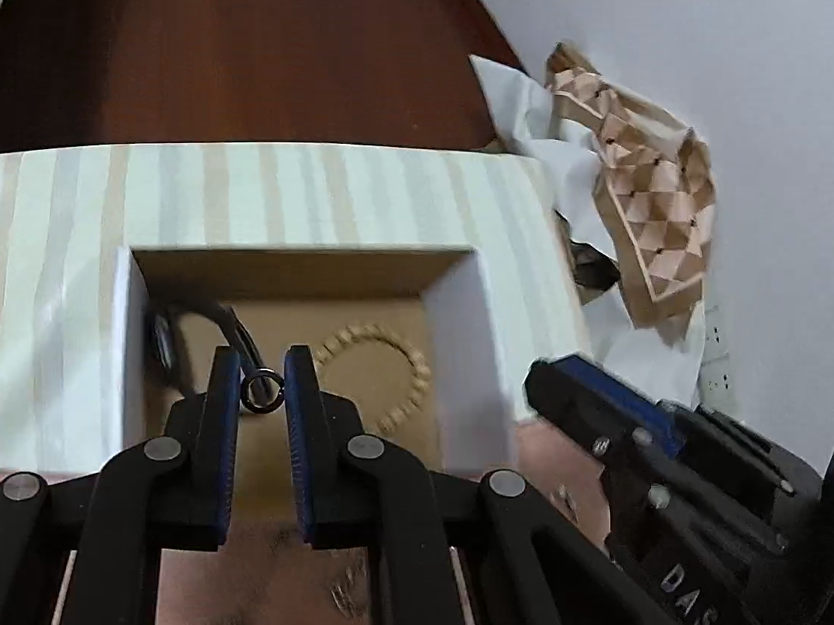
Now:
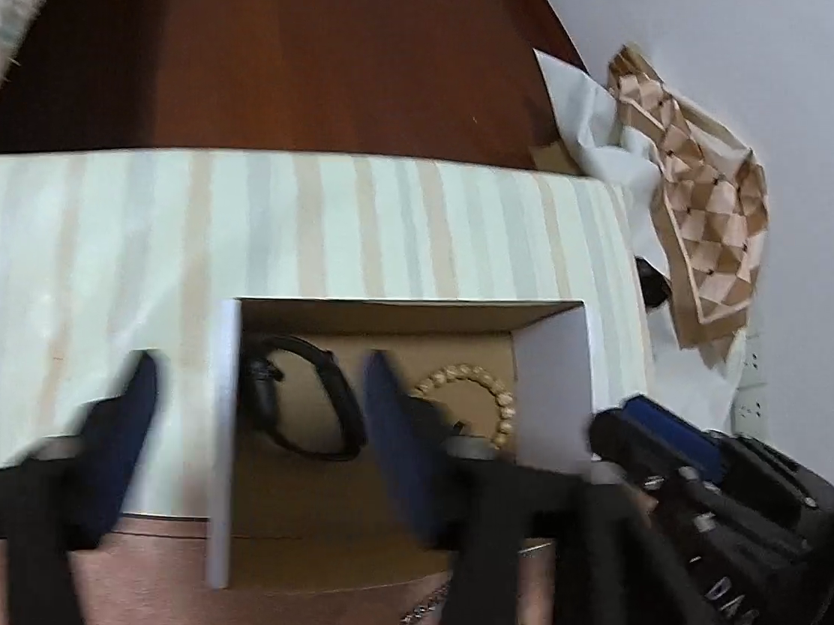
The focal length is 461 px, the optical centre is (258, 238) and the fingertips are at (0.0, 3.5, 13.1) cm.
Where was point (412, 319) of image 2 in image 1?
[314, 277]
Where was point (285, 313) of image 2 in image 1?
[189, 274]
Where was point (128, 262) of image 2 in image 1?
[55, 239]
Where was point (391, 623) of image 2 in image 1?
[321, 589]
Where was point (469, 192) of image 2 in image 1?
[371, 164]
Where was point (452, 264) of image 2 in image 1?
[354, 226]
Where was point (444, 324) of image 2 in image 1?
[350, 286]
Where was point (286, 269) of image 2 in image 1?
[194, 234]
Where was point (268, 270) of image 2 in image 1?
[177, 236]
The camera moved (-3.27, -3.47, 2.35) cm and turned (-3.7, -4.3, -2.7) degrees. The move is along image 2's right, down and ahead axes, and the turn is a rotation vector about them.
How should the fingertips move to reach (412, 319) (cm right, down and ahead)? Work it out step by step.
In image 1: (314, 277)
Lens distortion: too large to triangulate
Depth ≈ 20.5 cm
Right of the camera ≈ 7.2 cm
Down from the camera ≈ 3.8 cm
Offset = (right, down, depth) - fingertips = (7.2, 3.8, 20.5) - (0.0, 3.5, 13.1) = (7.2, 0.3, 7.4) cm
Between the fingers? no
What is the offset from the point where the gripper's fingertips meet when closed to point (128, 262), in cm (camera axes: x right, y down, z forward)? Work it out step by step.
In image 1: (55, 239)
Lens distortion: small
Without the rotation = (55, 239) rotated by (3.7, 4.3, 2.7) degrees = (95, 201)
Disparity in y = 201 - 262 = -61 px
Pixels from centre = 201 - 238 = -37 px
Depth = (focal length · move down - pixels from centre · move ahead) / disparity = (461 · (-3.47) - (-37) · 2.35) / (-61) = (-1599.67 - (-86.95)) / (-61) = -1512.72 / (-61) = 24.8 cm
Right of the camera ≈ -7.2 cm
Down from the camera ≈ 1.3 cm
Offset = (right, down, depth) - fingertips = (-7.2, 1.3, 24.8) - (0.0, 3.5, 13.1) = (-7.2, -2.2, 11.7) cm
Between the fingers? no
